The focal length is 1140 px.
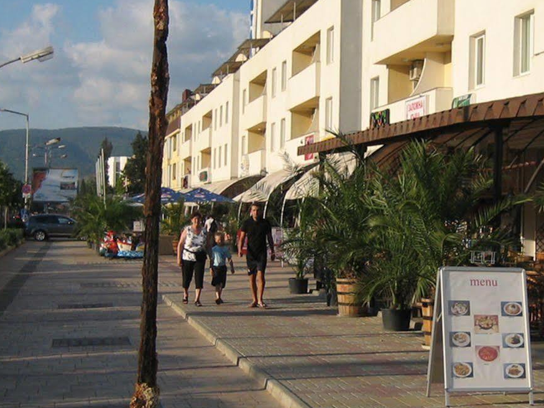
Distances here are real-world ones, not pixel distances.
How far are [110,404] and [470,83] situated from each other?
64.5 ft

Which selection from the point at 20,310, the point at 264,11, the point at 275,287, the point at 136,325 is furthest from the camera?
the point at 264,11

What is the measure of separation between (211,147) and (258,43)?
48.4ft

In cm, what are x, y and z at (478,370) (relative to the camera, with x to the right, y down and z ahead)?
(183, 148, 996)

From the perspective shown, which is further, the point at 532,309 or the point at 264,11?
the point at 264,11

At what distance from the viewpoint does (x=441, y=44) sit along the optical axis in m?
31.0

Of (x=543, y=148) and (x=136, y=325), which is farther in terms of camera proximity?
(x=543, y=148)

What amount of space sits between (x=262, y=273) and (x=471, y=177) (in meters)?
6.13

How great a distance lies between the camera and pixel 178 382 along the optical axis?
12137mm

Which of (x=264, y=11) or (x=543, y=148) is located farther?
(x=264, y=11)

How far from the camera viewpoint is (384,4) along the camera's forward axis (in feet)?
119

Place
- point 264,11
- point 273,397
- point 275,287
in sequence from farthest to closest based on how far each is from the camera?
point 264,11, point 275,287, point 273,397

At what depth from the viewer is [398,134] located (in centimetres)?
1760

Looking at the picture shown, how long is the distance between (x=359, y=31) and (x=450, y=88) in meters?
10.5

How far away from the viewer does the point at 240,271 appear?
3608cm

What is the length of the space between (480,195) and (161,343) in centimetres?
478

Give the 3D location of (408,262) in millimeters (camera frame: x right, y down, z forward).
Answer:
(1819, 781, 14994)

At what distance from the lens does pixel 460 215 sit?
48.1 feet

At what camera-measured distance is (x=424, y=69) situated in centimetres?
3250

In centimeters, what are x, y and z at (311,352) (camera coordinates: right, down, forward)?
(49, 182, 1397)

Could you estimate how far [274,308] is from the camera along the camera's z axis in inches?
808

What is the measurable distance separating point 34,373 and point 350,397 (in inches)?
161

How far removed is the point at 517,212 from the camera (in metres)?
20.8
